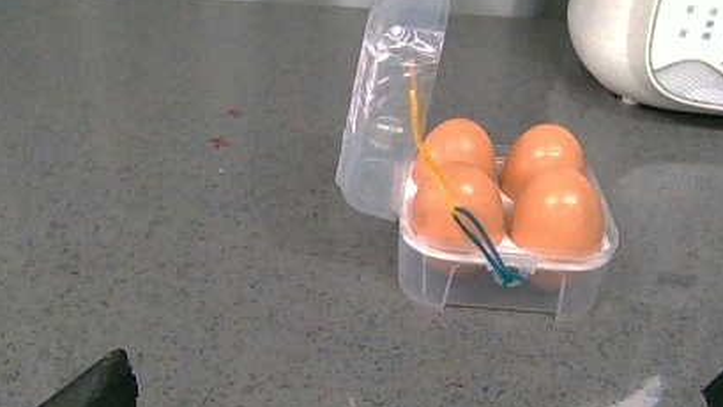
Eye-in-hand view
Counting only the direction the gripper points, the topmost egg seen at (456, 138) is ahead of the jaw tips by 0.24 m.
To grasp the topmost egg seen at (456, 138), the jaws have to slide right.
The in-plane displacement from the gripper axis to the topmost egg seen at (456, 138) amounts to 0.04 m right and 0.07 m down.
